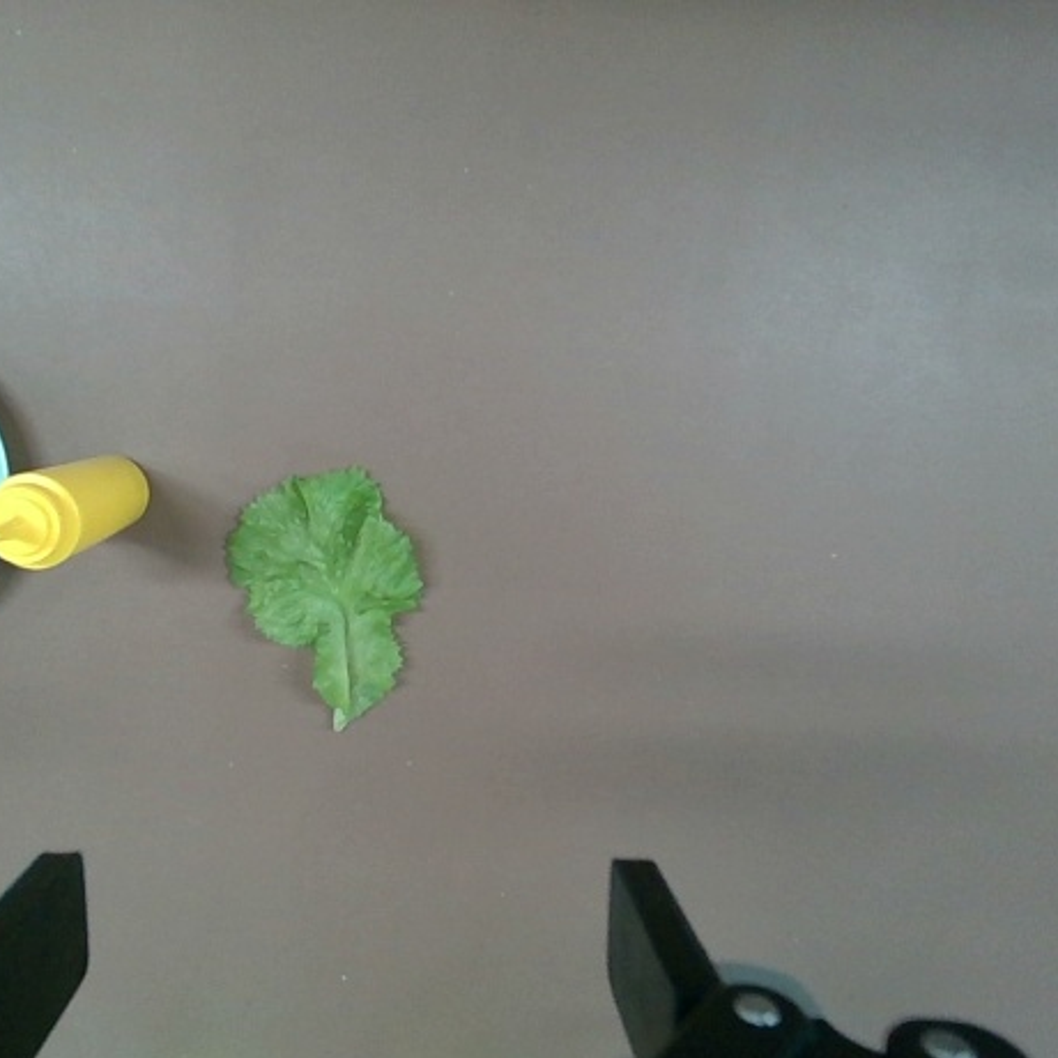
Is the green lettuce leaf to the right of the yellow squeeze bottle or to the left of it, in the image?
a) left
b) right

b) right

In the robot's view, is the green lettuce leaf narrower than 50 mm?
a) No
b) Yes

a) No

